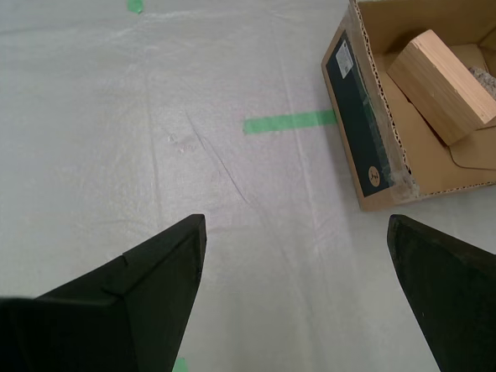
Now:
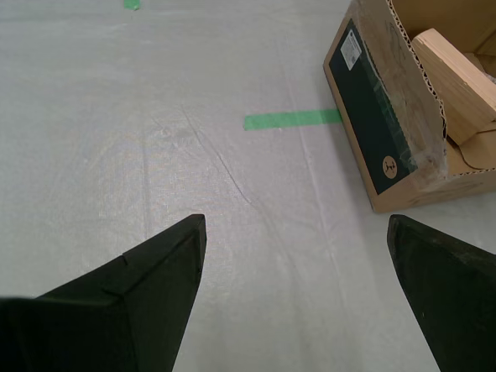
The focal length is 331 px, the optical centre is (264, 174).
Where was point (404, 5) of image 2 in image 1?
[401, 11]
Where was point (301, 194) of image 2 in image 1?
[295, 194]
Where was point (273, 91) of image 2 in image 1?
[271, 94]
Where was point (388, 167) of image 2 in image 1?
[372, 176]
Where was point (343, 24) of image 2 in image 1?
[338, 33]
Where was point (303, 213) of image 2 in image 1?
[296, 212]
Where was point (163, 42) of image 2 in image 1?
[167, 46]
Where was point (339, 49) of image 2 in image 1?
[334, 55]
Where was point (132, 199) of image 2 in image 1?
[145, 202]
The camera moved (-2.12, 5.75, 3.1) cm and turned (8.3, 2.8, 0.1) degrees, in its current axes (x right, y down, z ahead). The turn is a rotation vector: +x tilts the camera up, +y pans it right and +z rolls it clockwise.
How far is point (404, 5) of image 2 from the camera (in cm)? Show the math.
Same point in image 1: (401, 11)
Lens distortion: small
Without the rotation = (401, 11) rotated by (-8.3, -2.8, -0.1) degrees = (375, 69)
Parallax in y = 69 - 5 = 64 px
Pixels from centre = 69 - 174 = -105 px
Depth = (focal length * move down - pixels from centre * move ahead) / parallax = (331 * 5.75 - (-105) * 3.1) / 64 = (1903.25 - (-325.5)) / 64 = 2228.75 / 64 = 34.8 cm
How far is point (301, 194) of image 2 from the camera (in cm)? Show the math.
Same point in image 1: (295, 194)
Lens distortion: small
Without the rotation = (295, 194) rotated by (-8.3, -2.8, -0.1) degrees = (279, 243)
Parallax in y = 243 - 194 = 49 px
Pixels from centre = 243 - 174 = 69 px
Depth = (focal length * move down - pixels from centre * move ahead) / parallax = (331 * 5.75 - 69 * 3.1) / 49 = (1903.25 - 213.9) / 49 = 1689.35 / 49 = 34.5 cm
